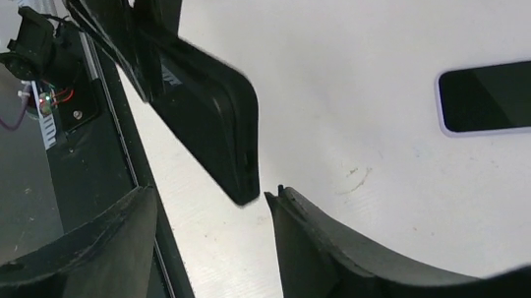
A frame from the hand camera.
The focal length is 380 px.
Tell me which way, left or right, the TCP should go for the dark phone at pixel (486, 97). right
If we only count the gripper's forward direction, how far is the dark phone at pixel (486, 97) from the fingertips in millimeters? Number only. 208
